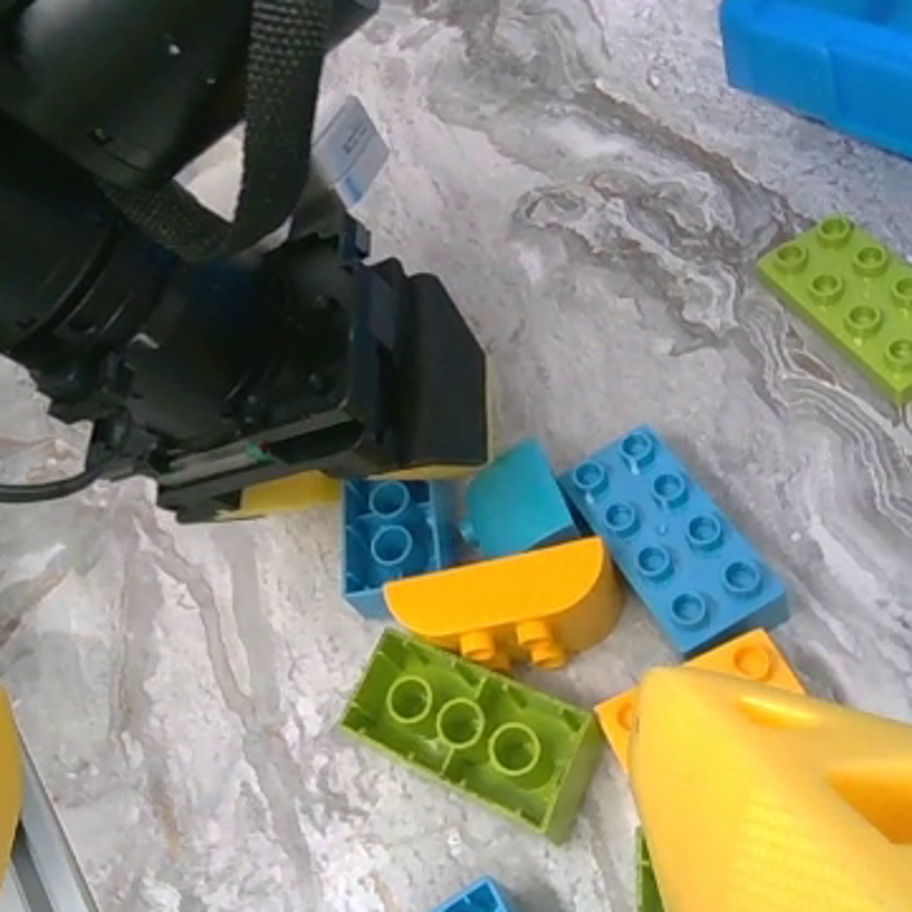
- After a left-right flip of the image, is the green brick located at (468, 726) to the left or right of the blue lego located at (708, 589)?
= right
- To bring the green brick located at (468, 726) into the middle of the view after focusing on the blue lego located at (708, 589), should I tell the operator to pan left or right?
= left
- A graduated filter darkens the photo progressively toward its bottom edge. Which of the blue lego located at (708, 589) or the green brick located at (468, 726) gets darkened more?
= the green brick
